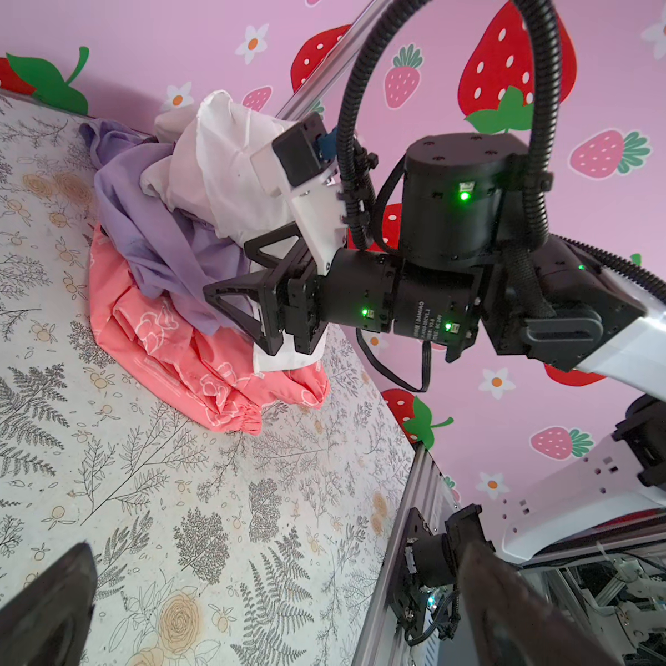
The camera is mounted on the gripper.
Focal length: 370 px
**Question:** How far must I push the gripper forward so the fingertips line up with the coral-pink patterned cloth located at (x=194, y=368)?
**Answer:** 27.2 cm

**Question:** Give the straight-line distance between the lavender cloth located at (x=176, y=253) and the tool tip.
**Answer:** 30.2 cm

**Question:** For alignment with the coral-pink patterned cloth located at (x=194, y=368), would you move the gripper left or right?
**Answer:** Left

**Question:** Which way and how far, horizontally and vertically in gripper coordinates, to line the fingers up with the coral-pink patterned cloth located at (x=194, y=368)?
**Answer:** Left by 8.6 cm / down by 10.1 cm

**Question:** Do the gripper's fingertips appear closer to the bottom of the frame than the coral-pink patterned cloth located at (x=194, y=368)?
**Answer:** Yes

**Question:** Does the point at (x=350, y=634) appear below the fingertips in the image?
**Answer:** Yes

